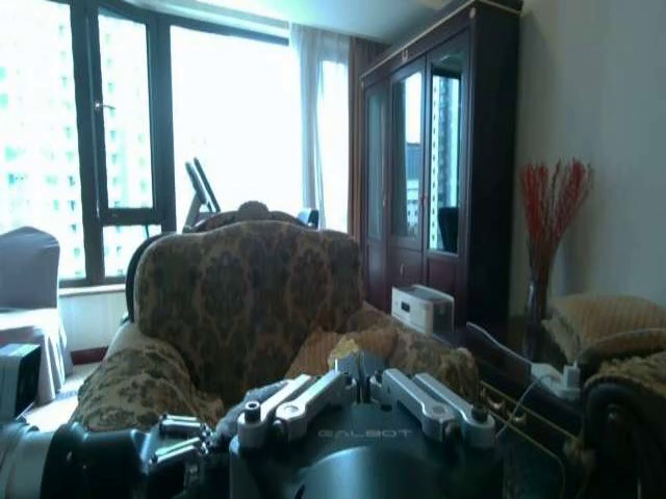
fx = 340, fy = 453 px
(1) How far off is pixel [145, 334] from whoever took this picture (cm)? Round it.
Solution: approximately 127 centimeters
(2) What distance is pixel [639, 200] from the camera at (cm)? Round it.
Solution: approximately 177 centimeters
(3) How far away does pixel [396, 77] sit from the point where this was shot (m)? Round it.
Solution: approximately 3.04 meters
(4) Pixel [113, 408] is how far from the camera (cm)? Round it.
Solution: approximately 82 centimeters
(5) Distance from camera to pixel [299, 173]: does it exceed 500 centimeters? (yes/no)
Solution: no
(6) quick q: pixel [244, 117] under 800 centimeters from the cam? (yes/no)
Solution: yes
